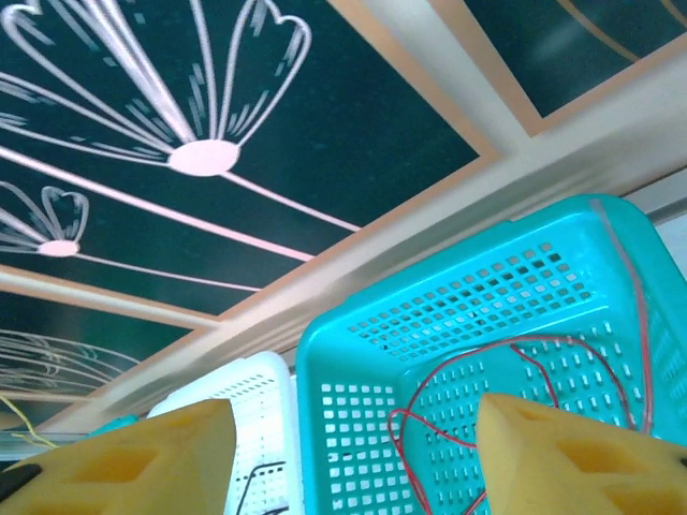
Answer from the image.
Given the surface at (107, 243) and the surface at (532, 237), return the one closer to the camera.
The surface at (532, 237).

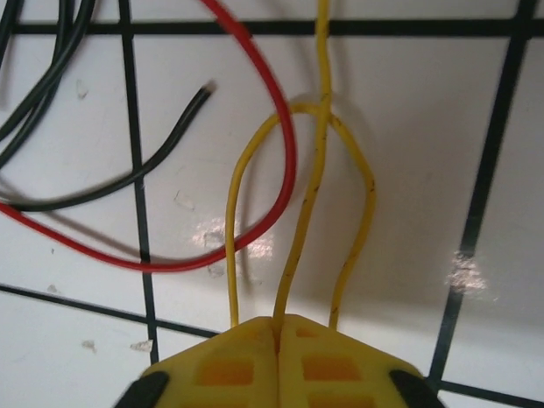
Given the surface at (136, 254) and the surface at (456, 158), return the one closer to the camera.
The surface at (456, 158).

